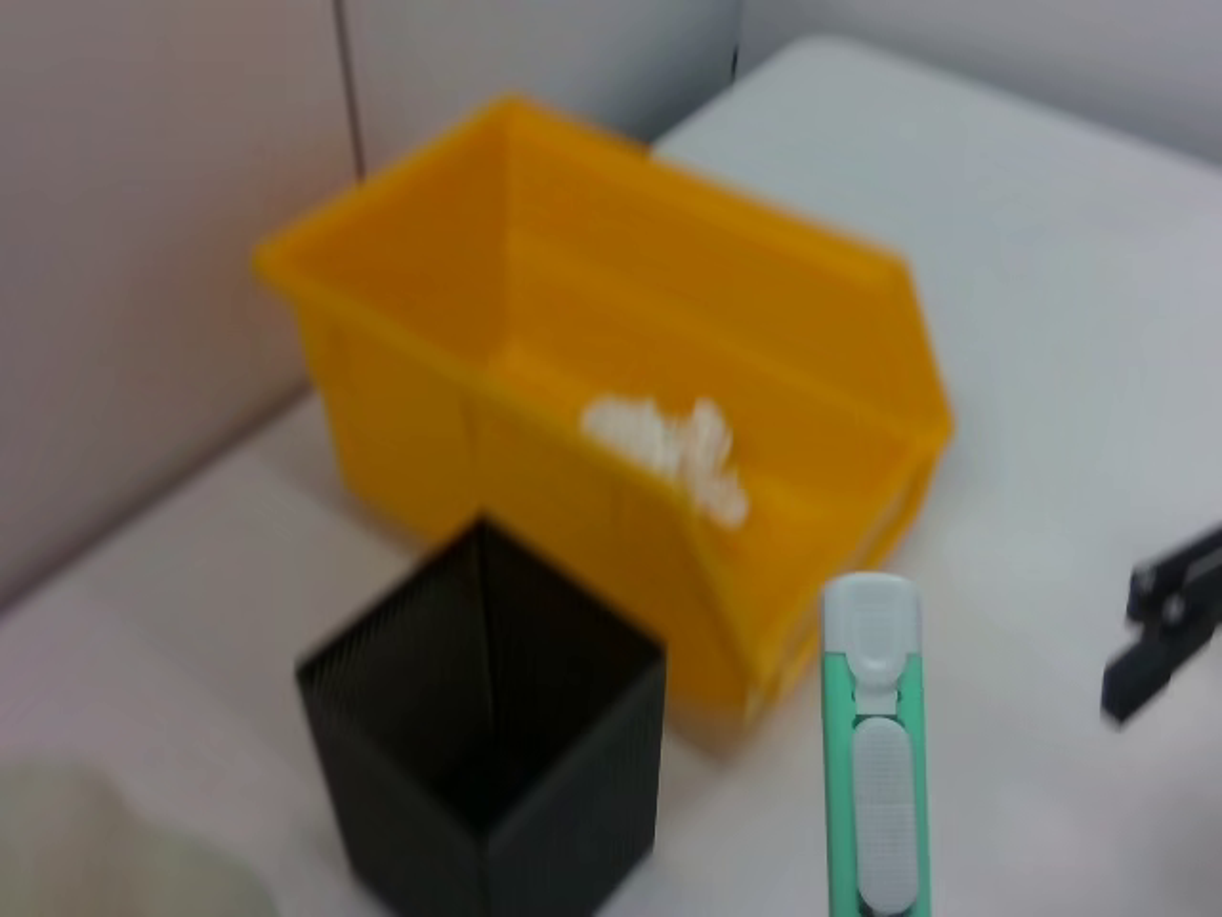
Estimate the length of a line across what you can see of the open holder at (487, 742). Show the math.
Actual size: about 9.3 cm
Edges: (308, 719), (661, 719)
Apparent size = 661 - 308 = 353 px
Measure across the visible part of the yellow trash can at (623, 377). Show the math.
Actual size: about 23.7 cm
Edges: (343, 196), (890, 550)
Apparent size = sqrt((890 - 343)^2 + (550 - 196)^2) = 652 px
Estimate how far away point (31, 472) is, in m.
0.42
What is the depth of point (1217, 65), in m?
0.68
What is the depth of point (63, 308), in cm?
40.4
